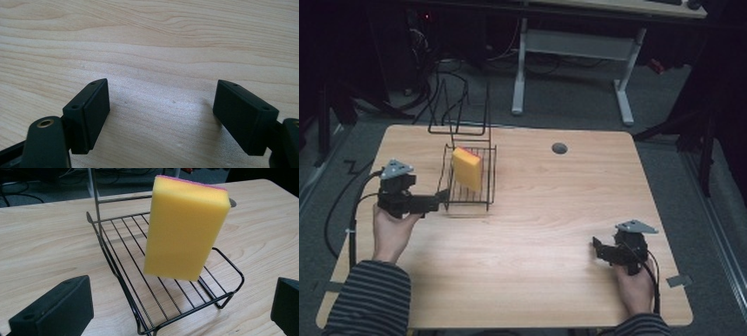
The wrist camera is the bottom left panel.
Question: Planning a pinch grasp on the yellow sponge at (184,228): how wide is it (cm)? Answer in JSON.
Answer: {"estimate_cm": 6.7}

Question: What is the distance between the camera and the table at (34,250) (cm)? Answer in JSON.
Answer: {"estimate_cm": 27.9}

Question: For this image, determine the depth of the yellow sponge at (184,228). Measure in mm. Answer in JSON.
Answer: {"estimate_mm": 180}

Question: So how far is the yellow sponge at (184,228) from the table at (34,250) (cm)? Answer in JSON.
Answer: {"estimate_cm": 23.4}

